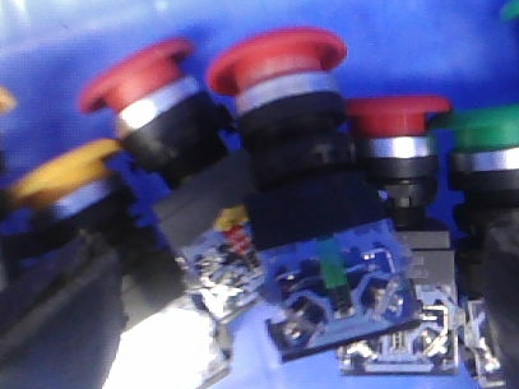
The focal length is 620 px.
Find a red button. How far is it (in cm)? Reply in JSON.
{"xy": [283, 51], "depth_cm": 16.0}
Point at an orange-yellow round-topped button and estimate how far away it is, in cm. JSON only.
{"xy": [59, 177], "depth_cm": 17.1}
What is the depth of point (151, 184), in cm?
19.8
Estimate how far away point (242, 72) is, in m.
0.163
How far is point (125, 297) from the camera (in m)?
0.171
